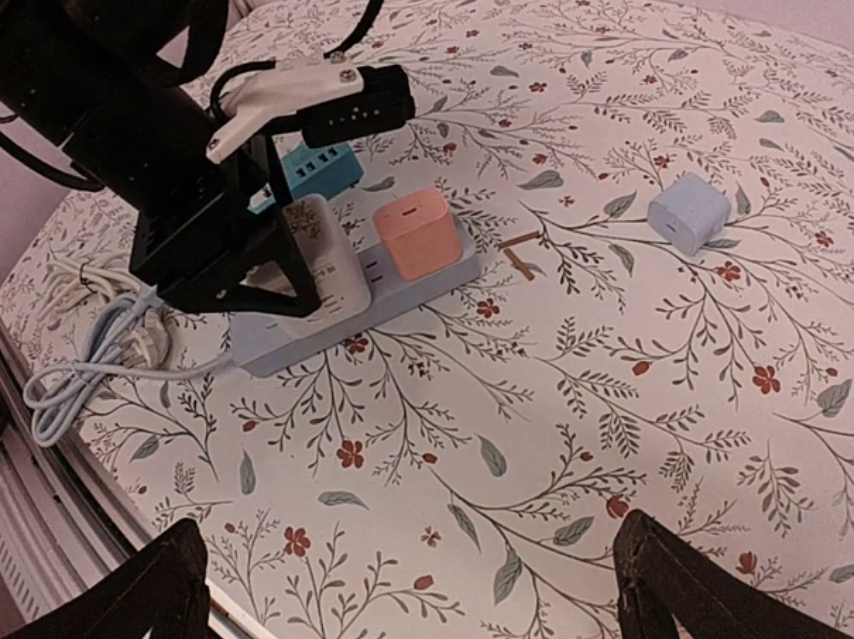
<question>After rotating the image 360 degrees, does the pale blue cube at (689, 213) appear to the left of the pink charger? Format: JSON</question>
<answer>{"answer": "no"}</answer>
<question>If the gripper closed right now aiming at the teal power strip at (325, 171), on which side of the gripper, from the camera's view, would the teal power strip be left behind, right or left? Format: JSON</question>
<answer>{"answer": "left"}</answer>
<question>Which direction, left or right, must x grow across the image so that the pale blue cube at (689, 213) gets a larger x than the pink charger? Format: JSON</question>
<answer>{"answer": "right"}</answer>
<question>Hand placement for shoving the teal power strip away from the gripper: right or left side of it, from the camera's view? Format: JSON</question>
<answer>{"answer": "right"}</answer>
